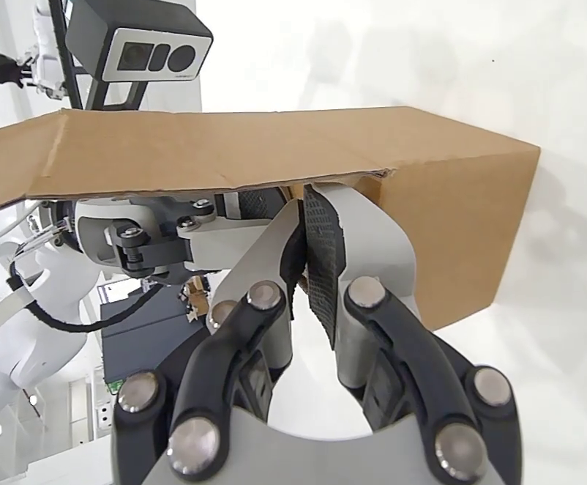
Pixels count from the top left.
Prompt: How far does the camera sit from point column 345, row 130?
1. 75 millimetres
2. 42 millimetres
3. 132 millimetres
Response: 3

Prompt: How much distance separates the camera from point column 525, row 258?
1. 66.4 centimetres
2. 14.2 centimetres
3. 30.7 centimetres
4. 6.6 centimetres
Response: 2

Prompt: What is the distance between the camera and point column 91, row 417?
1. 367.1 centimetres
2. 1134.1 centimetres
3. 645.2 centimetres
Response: 3

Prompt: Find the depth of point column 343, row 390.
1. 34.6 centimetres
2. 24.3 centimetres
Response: 1

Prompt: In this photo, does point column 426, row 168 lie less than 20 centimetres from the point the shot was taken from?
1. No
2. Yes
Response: 2

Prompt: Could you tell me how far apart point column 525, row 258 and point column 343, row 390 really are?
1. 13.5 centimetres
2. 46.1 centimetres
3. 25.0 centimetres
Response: 3

